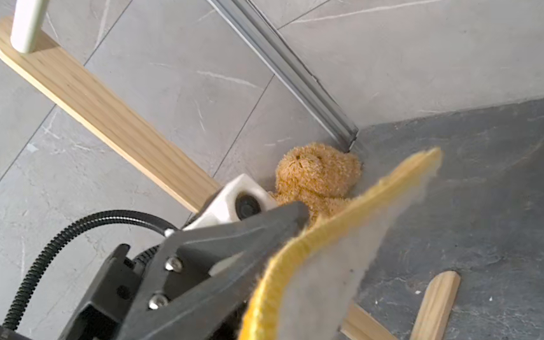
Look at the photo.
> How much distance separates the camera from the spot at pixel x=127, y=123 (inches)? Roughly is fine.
about 12in
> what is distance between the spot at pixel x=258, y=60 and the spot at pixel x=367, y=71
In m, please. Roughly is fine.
about 0.20m
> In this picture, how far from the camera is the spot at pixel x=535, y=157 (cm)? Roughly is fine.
about 50cm
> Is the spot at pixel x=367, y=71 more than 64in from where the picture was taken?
no
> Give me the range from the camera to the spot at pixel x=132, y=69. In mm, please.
about 671mm
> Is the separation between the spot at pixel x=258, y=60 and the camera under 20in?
no
